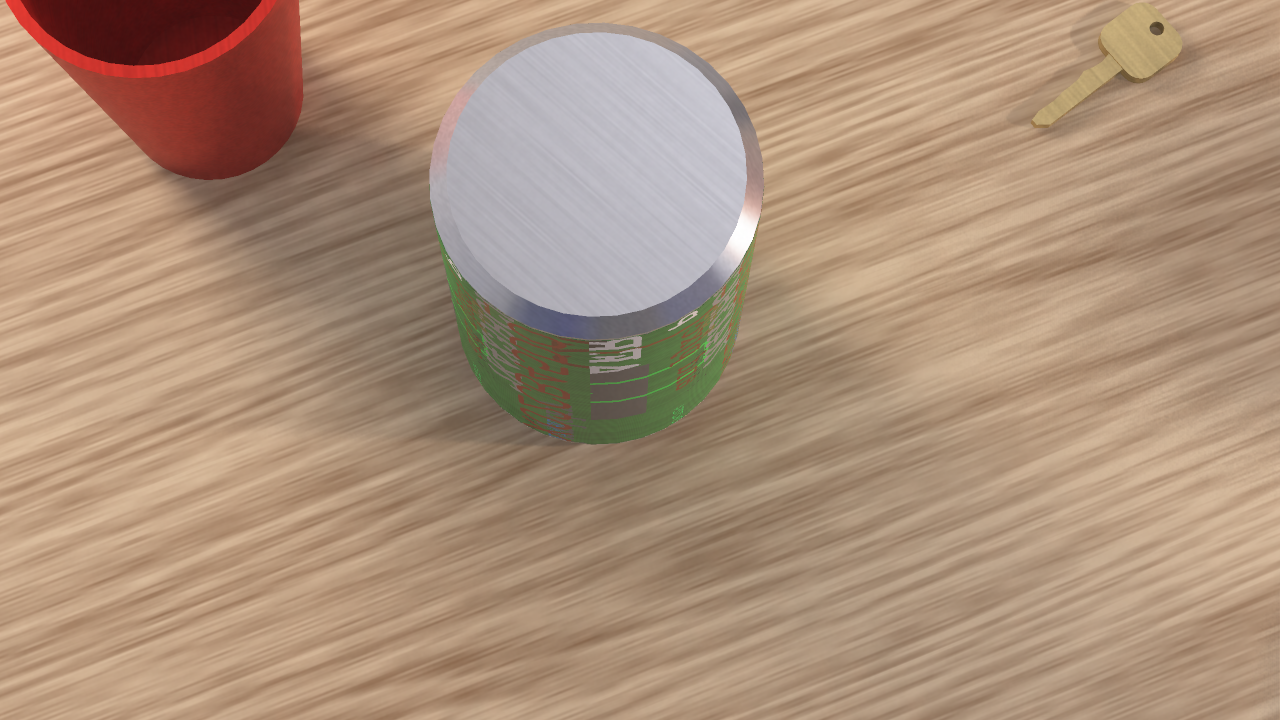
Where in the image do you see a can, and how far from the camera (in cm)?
(597, 228), 52.3 cm

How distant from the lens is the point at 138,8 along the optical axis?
63.1cm

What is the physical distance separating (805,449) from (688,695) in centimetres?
7.1

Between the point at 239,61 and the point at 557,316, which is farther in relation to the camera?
the point at 239,61

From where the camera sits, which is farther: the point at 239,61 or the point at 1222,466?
the point at 1222,466

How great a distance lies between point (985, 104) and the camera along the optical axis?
25.57 inches

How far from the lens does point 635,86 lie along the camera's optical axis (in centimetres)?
53.2

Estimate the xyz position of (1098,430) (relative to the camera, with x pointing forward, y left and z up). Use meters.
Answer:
(0.627, -0.120, -0.018)

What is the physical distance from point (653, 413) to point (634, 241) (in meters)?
0.085

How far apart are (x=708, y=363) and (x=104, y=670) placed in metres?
0.172

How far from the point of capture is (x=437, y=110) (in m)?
0.647

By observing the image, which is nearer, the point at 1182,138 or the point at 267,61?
the point at 267,61

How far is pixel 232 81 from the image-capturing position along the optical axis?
566 mm

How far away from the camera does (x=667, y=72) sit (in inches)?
20.99

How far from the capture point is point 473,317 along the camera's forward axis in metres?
0.552

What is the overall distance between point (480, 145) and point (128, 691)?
17.9 cm

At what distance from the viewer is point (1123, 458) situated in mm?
625

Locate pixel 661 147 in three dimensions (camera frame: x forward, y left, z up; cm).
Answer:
(52.8, -0.5, 4.7)
